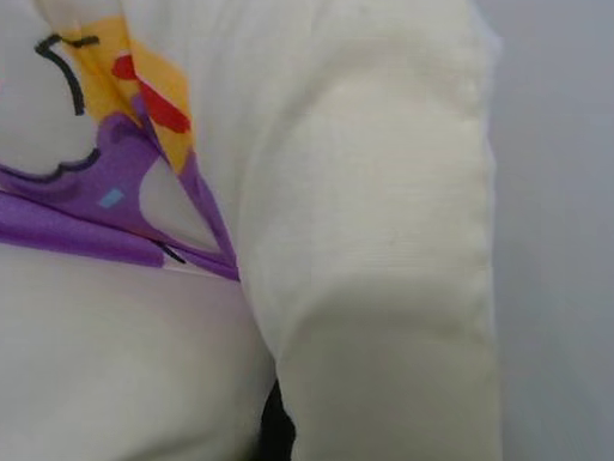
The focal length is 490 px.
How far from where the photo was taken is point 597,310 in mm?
201

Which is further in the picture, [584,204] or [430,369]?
[584,204]

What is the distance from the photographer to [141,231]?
9.3 cm

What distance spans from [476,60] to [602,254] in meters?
0.150

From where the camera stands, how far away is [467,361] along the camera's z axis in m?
0.088

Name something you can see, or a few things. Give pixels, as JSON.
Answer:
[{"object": "quilt", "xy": [371, 200]}]

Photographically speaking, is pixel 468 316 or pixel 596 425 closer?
pixel 468 316

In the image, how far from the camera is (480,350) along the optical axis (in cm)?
9.0

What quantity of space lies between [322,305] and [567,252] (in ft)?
0.535

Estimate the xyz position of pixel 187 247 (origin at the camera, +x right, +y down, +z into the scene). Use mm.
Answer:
(-23, 3, 96)

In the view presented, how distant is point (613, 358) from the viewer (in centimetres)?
19.6

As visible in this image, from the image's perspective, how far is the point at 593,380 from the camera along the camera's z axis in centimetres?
20.2

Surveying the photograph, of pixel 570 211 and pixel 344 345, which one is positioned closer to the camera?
pixel 344 345

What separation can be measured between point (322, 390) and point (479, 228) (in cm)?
4.3

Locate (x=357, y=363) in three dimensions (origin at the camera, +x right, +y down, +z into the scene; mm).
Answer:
(10, 25, 92)

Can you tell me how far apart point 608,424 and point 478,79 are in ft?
0.589

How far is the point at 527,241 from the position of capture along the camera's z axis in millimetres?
225

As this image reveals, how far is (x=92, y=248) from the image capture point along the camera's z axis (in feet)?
0.298
